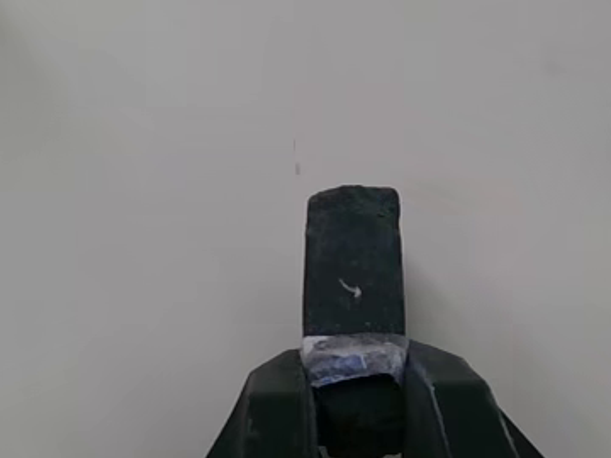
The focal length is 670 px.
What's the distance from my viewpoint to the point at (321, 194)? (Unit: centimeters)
10.6 cm
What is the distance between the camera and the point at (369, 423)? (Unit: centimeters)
8.6 cm
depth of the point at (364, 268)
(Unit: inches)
3.8 in
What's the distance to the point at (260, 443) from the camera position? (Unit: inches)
2.7 in
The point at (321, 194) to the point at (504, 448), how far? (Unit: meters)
0.050 m
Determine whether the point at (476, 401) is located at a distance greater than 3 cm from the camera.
yes
